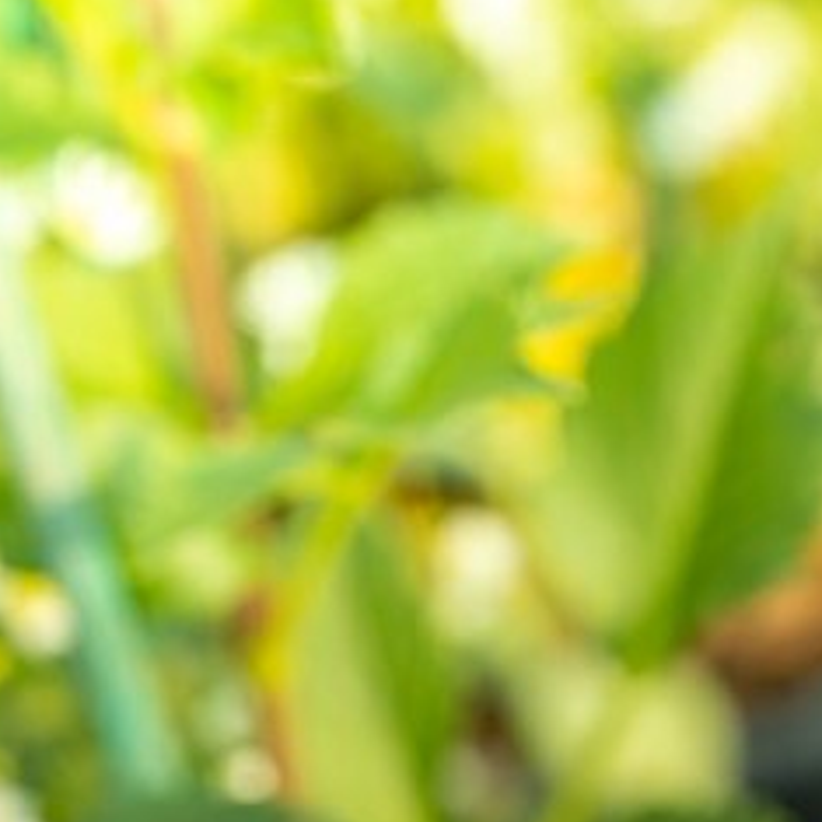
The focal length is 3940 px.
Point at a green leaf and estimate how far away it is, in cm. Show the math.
Location: (694, 445)
Edges: (620, 648), (774, 218)
Size in the image = √((774 - 620)² + (648 - 218)²) = 457 px
Physical size ≈ 9.4 cm
Depth = focal length · physical size / size in the image = 3940 · 9.4 / 457 = 81.0 cm
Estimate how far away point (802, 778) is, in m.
1.12
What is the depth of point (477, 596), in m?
1.05
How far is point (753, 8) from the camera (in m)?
1.22
